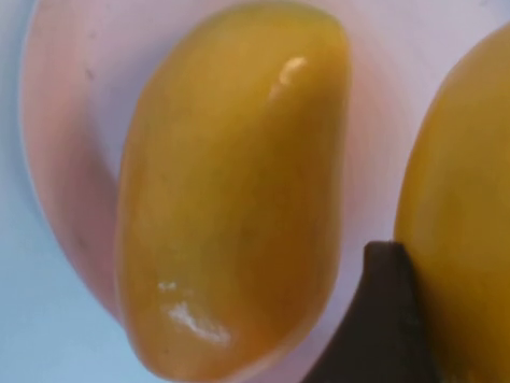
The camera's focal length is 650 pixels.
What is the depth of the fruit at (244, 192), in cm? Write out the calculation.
Physical span ≈ 6.3 cm
Endpoints: (119, 184), (338, 198)
Apparent span = sqrt((338 - 119)^2 + (198 - 184)^2) = 219 px
Distance from the camera = focal length * physical span / apparent span = 650 * 6.3 / 219 = 18.7 cm
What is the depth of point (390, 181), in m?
0.214
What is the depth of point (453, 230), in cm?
9.9
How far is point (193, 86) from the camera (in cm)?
16.8
